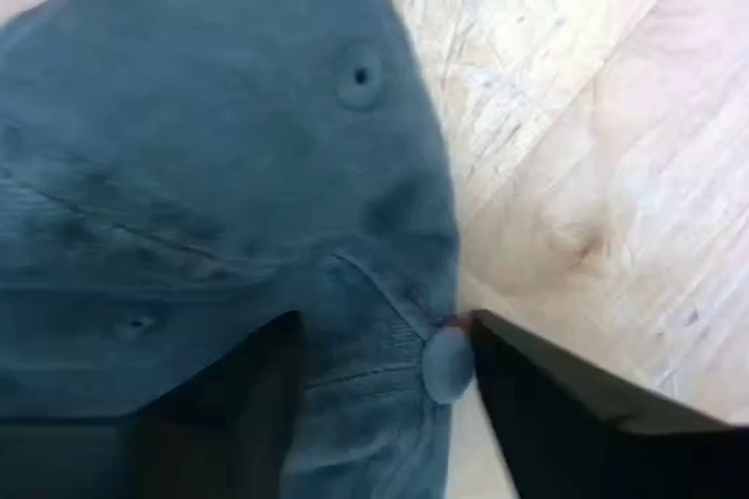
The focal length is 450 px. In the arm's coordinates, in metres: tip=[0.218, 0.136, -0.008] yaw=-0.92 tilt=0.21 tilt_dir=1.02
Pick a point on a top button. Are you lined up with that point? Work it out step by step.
Top button: pixel (450, 368)
Going straight down, the gripper lands at: (381, 328)
Offset right in the image ≈ 0.017 m
Offset up in the image ≈ -0.009 m
Image right, in the arm's axes = (cos(yaw), sin(yaw)) = (cos(-0.92), sin(-0.92)) = (0.606, -0.796)
Image up, in the arm's axes = (-sin(yaw), cos(yaw)) = (0.796, 0.606)
Move = offset right × image right + offset up × image up = 0.017 × (0.606, -0.796) + (-0.009) × (0.796, 0.606) = (0.003, -0.019) m
Goal = tip + move = (0.218, 0.136) + (0.003, -0.019) = (0.221, 0.117) m
Distance to move = √(0.003² + (-0.019)²) = 0.019 m
Lined up (within 0.02 m)? 0.019 < 0.02, so yes
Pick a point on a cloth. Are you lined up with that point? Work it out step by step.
Cloth: pixel (172, 180)
Going straight down, the gripper lands at: (381, 328)
Offset right in the image ≈ -0.048 m
Offset up in the image ≈ 0.036 m
Image right, in the arm's axes = (cos(yaw), sin(yaw)) = (cos(-0.92), sin(-0.92)) = (0.606, -0.796)
Image up, in the arm's axes = (-sin(yaw), cos(yaw)) = (0.796, 0.606)
Move = offset right × image right + offset up × image up = -0.048 × (0.606, -0.796) + 0.036 × (0.796, 0.606) = (0.000, 0.060) m
Goal = tip + move = (0.218, 0.136) + (0.000, 0.060) = (0.218, 0.196) m
Distance to move = √(0.000² + 0.060²) = 0.060 m
Lined up (within 0.02 m)? 0.060 ≥ 0.02, so no
